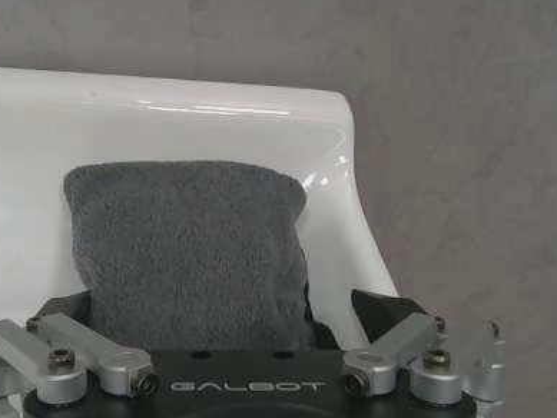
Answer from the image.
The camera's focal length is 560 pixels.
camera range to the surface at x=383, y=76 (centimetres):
30
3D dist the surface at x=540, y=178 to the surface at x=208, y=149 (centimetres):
25
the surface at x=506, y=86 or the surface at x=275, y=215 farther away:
surface at x=506, y=86
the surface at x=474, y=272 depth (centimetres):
44
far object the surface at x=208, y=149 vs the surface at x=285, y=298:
surface at x=208, y=149
